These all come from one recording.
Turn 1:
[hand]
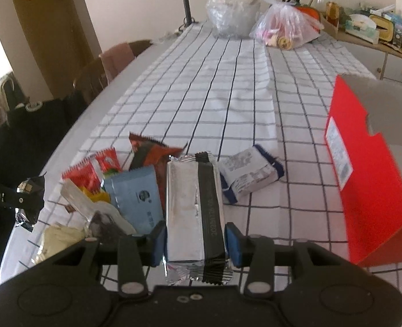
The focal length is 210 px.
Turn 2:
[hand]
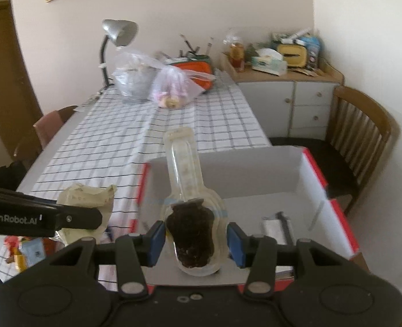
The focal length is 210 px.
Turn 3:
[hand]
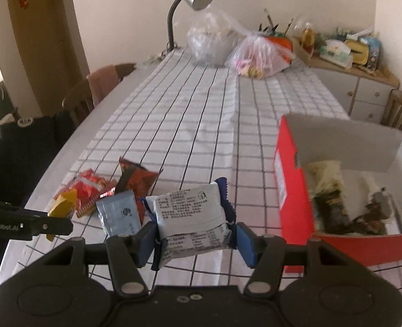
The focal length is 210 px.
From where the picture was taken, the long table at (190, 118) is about fifty-two centimetres away.
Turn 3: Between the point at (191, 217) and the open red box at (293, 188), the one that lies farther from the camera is the open red box at (293, 188).
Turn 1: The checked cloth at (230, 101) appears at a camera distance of thirty-nine centimetres.
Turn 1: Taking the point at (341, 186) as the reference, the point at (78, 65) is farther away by one hundred ninety-four centimetres.
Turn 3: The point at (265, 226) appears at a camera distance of twenty-nine centimetres.
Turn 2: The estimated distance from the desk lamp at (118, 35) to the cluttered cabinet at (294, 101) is eighty-seven centimetres.
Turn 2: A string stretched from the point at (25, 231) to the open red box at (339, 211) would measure thirty-two centimetres.
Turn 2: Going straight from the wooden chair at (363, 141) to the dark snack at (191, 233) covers one hundred centimetres.
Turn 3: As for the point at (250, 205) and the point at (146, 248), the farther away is the point at (250, 205).
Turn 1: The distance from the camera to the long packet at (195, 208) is fourteen centimetres.
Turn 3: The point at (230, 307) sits five centimetres from the camera.
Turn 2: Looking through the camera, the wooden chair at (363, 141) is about seventy-seven centimetres away.
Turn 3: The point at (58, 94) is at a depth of two hundred eight centimetres.
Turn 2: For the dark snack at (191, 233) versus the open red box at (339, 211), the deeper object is the open red box.
